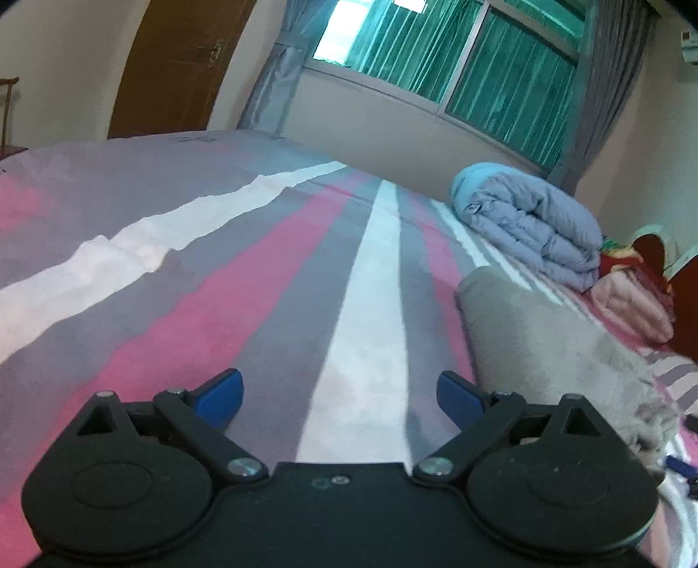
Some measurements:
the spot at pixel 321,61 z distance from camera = 141.8 cm
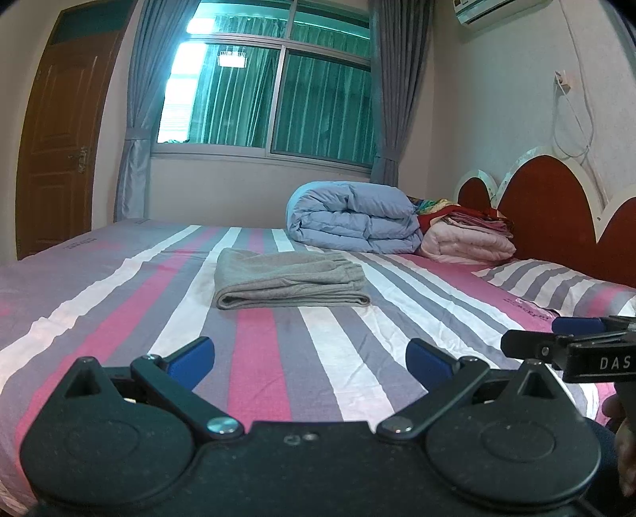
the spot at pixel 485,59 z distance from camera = 131.9 cm
